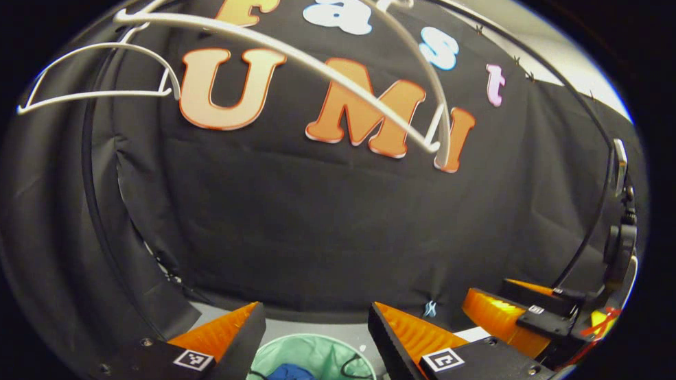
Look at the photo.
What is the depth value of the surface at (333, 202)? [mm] 697 millimetres.
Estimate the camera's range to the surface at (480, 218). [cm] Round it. 77 centimetres.
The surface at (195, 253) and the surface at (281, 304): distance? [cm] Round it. 50 centimetres.
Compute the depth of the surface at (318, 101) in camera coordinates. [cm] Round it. 55 centimetres.
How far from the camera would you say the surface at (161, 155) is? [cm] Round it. 55 centimetres.
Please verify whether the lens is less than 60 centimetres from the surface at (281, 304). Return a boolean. False
